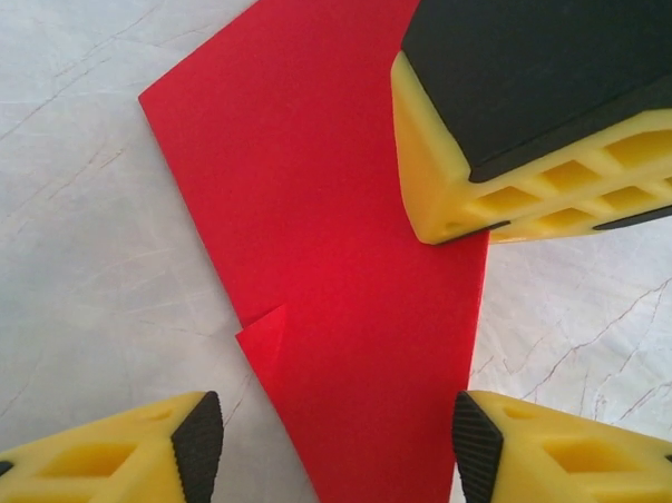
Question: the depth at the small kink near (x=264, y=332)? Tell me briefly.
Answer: From the viewpoint of this photo, the small kink near (x=264, y=332) is 0.128 meters away.

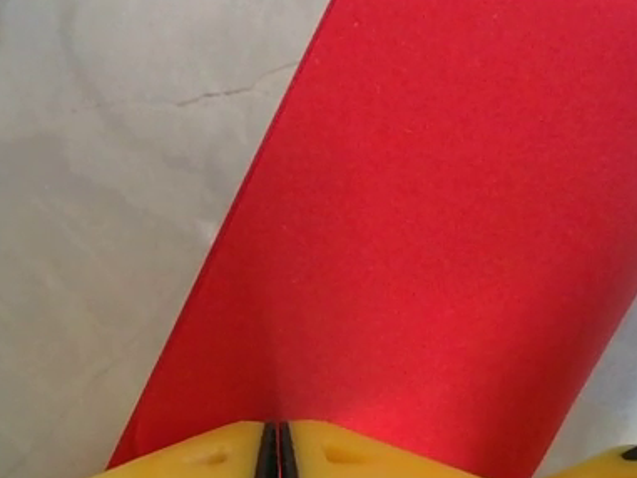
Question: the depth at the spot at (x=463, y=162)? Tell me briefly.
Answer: From the viewpoint of this photo, the spot at (x=463, y=162) is 0.098 meters away.

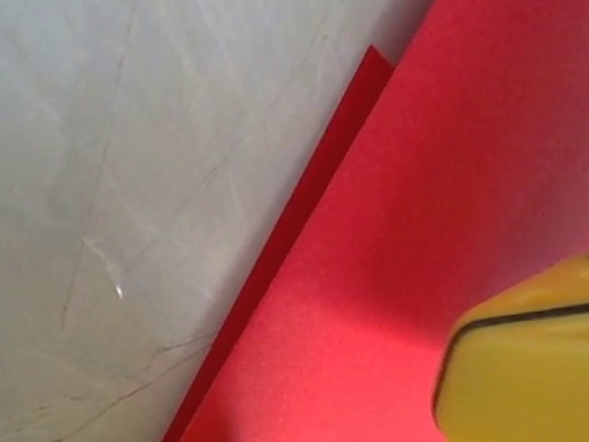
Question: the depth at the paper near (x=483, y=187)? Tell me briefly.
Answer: From the viewpoint of this photo, the paper near (x=483, y=187) is 0.118 meters away.

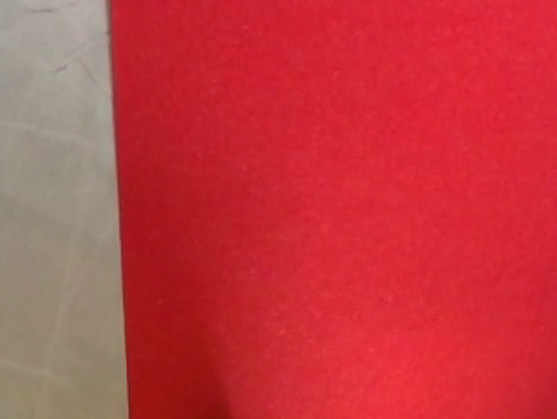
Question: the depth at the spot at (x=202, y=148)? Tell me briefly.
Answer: From the viewpoint of this photo, the spot at (x=202, y=148) is 0.079 meters away.

